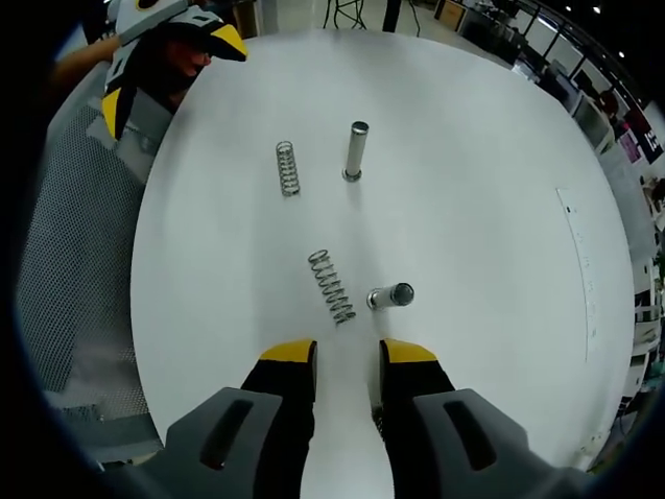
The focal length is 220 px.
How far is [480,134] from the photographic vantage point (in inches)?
8.48

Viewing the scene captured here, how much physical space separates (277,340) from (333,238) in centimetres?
8.5

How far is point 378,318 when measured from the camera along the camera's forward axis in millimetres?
149

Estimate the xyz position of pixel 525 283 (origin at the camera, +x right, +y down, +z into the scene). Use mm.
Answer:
(193, 35, 158)

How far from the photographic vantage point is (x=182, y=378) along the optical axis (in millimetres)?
128

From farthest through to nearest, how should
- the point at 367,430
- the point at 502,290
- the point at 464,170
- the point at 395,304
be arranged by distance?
1. the point at 464,170
2. the point at 502,290
3. the point at 367,430
4. the point at 395,304

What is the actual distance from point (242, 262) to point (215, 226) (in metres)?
0.043

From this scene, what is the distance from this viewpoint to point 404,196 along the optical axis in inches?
7.03

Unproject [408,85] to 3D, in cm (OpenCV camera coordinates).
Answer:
(10.6, -23.3, 23.7)

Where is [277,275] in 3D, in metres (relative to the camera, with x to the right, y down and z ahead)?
(-0.040, 0.018, 0.156)

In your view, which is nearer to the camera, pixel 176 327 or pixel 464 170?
pixel 176 327

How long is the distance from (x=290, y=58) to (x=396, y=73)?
17.0cm

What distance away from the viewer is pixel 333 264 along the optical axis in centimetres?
16.0

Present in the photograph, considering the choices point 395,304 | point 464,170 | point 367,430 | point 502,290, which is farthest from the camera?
point 464,170

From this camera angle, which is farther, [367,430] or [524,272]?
[524,272]

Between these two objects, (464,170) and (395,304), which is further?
(464,170)

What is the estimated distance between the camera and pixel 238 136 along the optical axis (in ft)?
0.647

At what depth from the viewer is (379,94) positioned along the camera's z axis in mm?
224

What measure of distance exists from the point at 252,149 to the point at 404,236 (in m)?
0.163

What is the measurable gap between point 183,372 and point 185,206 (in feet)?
0.483

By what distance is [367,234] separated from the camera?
0.550 ft

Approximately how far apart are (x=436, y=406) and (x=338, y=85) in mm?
315

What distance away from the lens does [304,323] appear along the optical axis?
14.7cm
